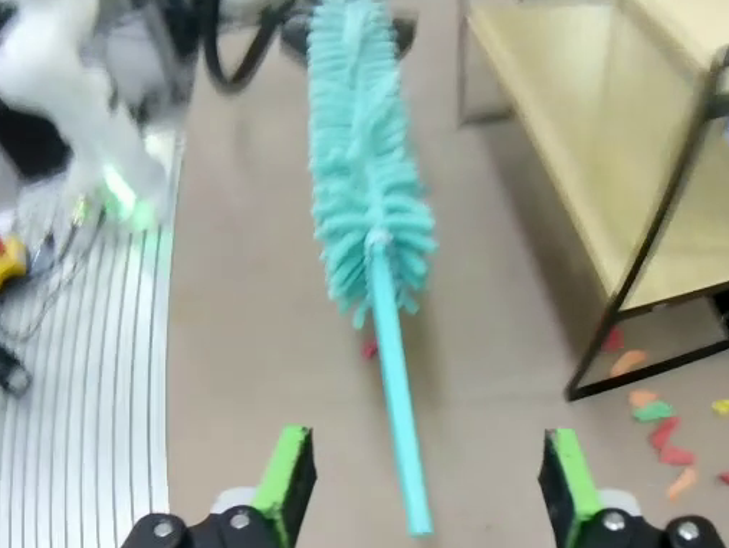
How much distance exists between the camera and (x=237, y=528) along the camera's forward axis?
10.0cm

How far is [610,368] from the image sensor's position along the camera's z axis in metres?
0.461

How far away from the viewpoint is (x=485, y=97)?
70.2cm

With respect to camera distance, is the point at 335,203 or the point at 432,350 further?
the point at 432,350

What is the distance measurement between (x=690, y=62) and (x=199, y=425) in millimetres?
511

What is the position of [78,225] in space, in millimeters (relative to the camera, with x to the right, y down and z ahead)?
(-501, -88, 811)

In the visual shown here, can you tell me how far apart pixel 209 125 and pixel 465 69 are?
1.316ft

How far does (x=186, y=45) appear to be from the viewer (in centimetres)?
216.4

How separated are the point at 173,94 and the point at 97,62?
1.389 ft

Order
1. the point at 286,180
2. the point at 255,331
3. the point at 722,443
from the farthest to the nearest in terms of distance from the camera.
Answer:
the point at 286,180, the point at 255,331, the point at 722,443

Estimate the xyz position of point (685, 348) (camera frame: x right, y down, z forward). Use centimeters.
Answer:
(32.8, 7.5, 45.7)

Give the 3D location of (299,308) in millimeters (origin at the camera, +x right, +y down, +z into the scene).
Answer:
(-70, 37, 558)

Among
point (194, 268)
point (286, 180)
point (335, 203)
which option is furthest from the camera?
point (286, 180)

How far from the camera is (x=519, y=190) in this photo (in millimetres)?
603

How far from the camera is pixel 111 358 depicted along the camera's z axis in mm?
718

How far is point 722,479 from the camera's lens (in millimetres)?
376

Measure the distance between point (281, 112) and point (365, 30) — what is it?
1.230ft

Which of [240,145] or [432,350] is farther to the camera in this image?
[240,145]

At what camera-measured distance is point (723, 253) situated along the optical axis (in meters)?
0.333

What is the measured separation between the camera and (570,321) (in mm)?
500

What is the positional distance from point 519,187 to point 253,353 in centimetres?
36.5

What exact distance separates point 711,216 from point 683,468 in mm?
234

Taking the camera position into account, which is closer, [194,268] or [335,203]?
[335,203]
